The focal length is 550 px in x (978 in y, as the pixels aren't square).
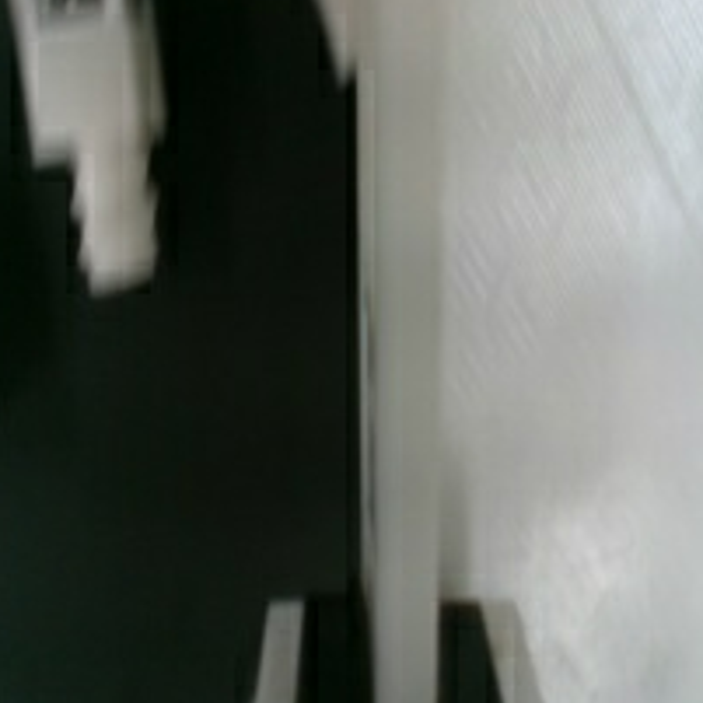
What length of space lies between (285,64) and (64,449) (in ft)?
0.371

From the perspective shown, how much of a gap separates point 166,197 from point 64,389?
0.055 m

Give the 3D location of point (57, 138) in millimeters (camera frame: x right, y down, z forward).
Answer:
(-99, -41, 187)

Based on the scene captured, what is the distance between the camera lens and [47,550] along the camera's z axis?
0.208 metres

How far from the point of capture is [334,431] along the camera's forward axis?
209 millimetres

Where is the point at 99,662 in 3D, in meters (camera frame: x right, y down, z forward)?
(-0.097, 0.067, 0.214)

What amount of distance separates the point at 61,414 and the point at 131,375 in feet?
0.088

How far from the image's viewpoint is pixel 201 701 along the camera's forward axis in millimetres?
218

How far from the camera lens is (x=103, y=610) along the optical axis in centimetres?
21.2

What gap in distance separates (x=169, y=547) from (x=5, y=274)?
0.080m

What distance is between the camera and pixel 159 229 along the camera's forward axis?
0.197m

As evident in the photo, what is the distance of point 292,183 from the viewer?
0.198 m

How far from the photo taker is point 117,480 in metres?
0.207

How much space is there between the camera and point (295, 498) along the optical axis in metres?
0.211

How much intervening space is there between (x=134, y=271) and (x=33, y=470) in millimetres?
58

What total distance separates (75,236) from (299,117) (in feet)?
0.271

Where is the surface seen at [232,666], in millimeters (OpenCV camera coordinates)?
(-46, 69, 217)

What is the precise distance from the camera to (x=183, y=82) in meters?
0.192
